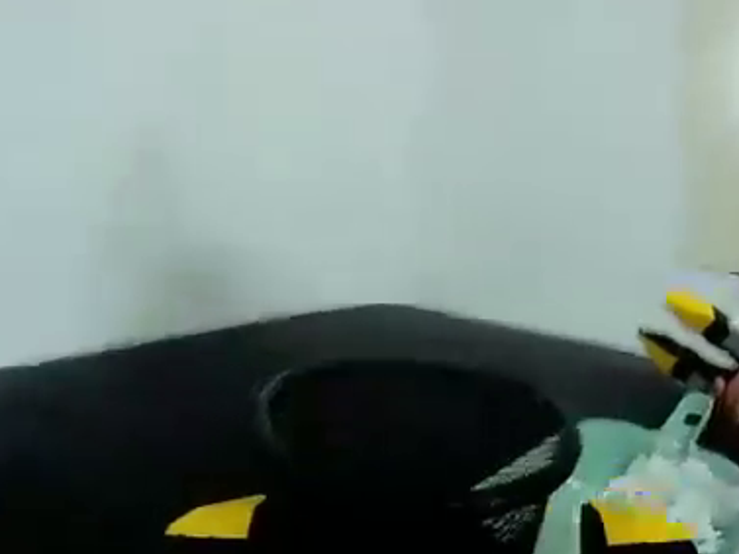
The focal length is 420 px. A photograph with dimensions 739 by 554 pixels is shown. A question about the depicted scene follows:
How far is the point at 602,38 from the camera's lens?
0.535 metres

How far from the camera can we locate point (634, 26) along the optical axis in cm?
49.5

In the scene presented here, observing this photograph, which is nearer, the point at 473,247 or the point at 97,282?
the point at 97,282

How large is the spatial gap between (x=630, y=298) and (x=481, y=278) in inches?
10.40

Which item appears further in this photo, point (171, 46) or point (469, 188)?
point (469, 188)

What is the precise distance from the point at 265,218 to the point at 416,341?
11.16 inches

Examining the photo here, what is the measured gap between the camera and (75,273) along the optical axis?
39.4 centimetres

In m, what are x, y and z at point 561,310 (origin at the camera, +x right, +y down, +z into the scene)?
(0.313, 0.051, 0.626)

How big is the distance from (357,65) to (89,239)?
510mm

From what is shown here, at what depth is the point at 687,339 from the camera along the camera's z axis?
0.486 meters

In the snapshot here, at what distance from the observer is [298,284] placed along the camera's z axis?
66.6 centimetres

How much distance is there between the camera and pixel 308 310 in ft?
2.256

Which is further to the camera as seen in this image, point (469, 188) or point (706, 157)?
point (469, 188)

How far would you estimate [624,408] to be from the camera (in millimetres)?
327

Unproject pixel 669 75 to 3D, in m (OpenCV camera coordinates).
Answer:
(0.455, -0.340, 0.473)

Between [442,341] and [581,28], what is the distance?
0.588 metres

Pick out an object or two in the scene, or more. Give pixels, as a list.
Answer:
- mint-green dustpan (732,509)
- black tabletop (4,461)

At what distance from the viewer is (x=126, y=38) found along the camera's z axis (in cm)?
37.2
